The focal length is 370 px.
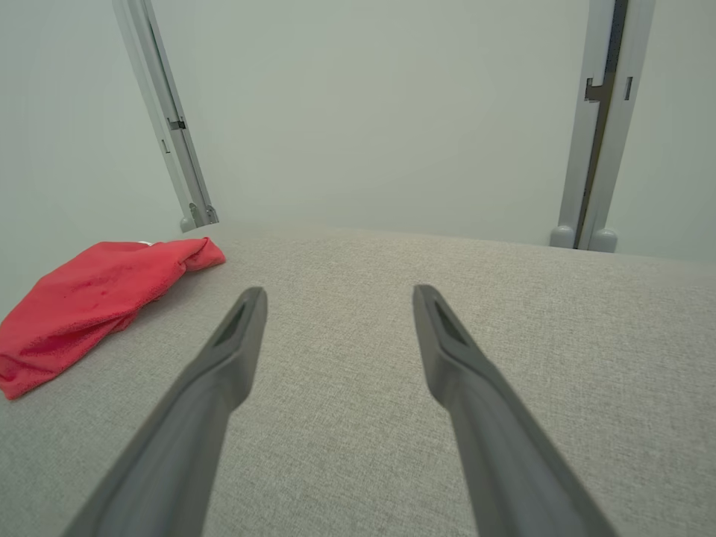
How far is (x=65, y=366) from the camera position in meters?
0.312

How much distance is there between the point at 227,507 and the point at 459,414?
192 millimetres

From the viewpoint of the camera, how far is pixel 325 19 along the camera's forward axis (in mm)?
740

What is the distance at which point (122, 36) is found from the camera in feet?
2.611

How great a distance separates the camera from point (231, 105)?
929mm

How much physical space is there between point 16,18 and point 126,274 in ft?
2.203

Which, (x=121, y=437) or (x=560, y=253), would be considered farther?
(x=560, y=253)

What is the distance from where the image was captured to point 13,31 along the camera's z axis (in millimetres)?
604

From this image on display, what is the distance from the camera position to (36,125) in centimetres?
66.2

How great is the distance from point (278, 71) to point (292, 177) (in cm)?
25.2

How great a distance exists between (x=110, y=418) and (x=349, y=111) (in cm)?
73.6

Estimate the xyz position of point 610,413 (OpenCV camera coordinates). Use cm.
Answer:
(14.9, 8.6, 22.7)

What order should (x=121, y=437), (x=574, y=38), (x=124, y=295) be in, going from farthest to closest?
(x=574, y=38), (x=124, y=295), (x=121, y=437)

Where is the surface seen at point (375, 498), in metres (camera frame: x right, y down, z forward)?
(0.009, 0.124, 0.199)

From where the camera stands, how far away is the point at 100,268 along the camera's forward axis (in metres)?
0.360

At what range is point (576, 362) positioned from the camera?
0.859ft

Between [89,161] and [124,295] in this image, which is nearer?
[124,295]

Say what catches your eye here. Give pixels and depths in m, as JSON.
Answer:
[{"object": "wall", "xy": [371, 112], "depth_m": 0.794}]
